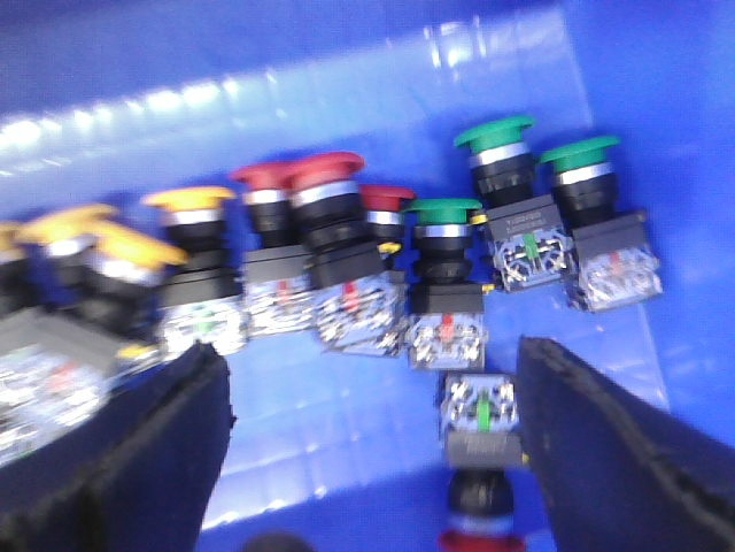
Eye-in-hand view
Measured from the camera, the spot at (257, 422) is twenty-seven centimetres away.
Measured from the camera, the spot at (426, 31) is twenty-nine centimetres away.
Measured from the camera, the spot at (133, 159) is twenty-seven centimetres away.
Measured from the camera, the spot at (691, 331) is twenty-five centimetres away.
